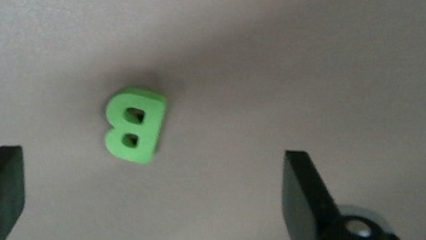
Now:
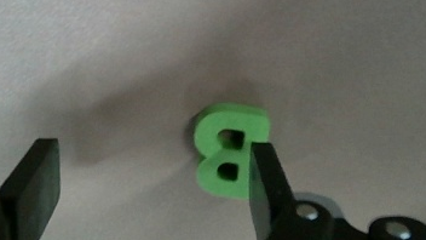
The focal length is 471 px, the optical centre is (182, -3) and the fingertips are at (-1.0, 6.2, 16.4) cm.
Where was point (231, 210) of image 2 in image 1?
[136, 171]
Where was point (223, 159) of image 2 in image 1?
[126, 130]
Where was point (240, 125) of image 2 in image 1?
[141, 105]
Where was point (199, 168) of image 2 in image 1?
[108, 137]
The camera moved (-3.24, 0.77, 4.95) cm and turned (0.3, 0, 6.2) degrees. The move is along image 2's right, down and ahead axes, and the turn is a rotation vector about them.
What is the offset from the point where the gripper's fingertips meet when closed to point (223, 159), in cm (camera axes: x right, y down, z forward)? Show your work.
In image 1: (126, 130)
Lens distortion: small
Corrected for the turn = (126, 130) rotated by (-0.3, 0, -6.2) degrees = (141, 138)
Disparity in x = 141 − 223 = -82 px
Pixels from centre = 141 − 182 = -41 px
Depth = (focal length × move right − pixels from centre × move ahead) ÷ disparity = (471 × (-3.24) − (-41) × 4.95) ÷ (-82) = (-1526.04 − (-202.95)) ÷ (-82) = -1323.09 ÷ (-82) = 16.1 cm
Right of the camera = (x − centre x) × depth ÷ focal length = (223 − 182) × 16.1 ÷ 471 = 1.4 cm
Down from the camera = (y − centre y) × depth ÷ focal length = (159 − (-3)) × 16.1 ÷ 471 = 5.5 cm
From the fingertips = (right, down, depth) − fingertips = (1.4, 5.5, 16.1) − (-1.0, 6.2, 16.4) = (2.4, -0.7, -0.3) cm
If I closed now, would that point be between the fingertips? maybe
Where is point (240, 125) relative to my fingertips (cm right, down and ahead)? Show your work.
In image 1: (141, 105)
Lens distortion: small
Corrected for the turn = (141, 105) rotated by (-0.3, 0, -6.2) degrees = (153, 111)
Disparity in x = 153 − 240 = -87 px
Pixels from centre = 153 − 182 = -29 px
Depth = (focal length × move right − pixels from centre × move ahead) ÷ disparity = (471 × (-3.24) − (-29) × 4.95) ÷ (-87) = (-1526.04 − (-143.55)) ÷ (-87) = -1382.49 ÷ (-87) = 15.9 cm
Right of the camera = (x − centre x) × depth ÷ focal length = (240 − 182) × 15.9 ÷ 471 = 2.0 cm
Down from the camera = (y − centre y) × depth ÷ focal length = (125 − (-3)) × 15.9 ÷ 471 = 4.3 cm
From the fingertips = (right, down, depth) − fingertips = (2.0, 4.3, 15.9) − (-1.0, 6.2, 16.4) = (3.0, -1.9, -0.5) cm
If I closed now, would that point be between the fingertips? no
